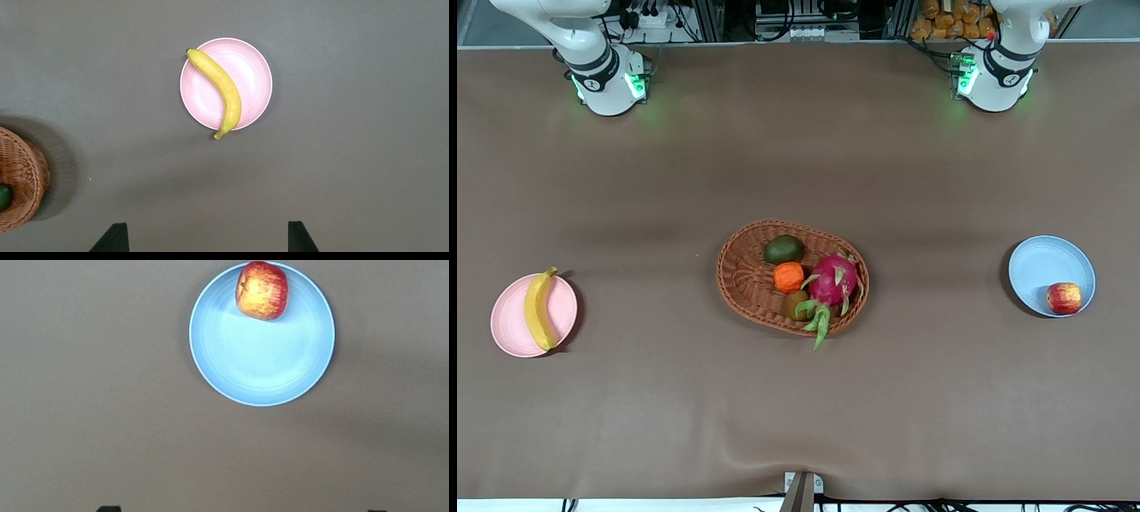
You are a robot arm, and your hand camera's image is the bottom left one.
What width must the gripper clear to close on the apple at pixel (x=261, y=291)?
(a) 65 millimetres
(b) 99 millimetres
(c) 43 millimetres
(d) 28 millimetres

(a) 65 millimetres

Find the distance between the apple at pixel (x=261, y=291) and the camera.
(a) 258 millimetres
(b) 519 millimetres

(b) 519 millimetres

